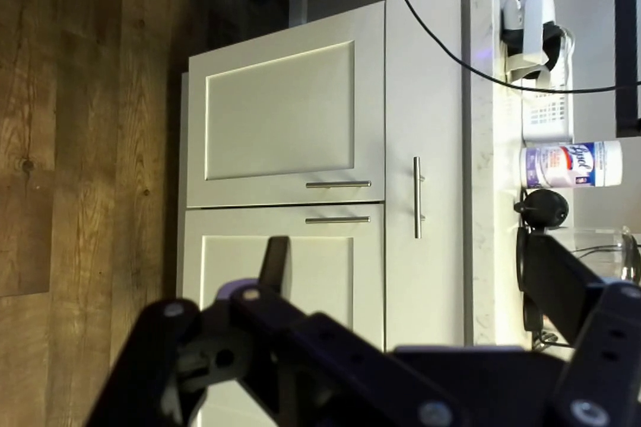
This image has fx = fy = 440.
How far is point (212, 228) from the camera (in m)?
1.164
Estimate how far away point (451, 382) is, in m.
0.087
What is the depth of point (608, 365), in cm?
8.3
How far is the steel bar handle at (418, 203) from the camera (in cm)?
82.1
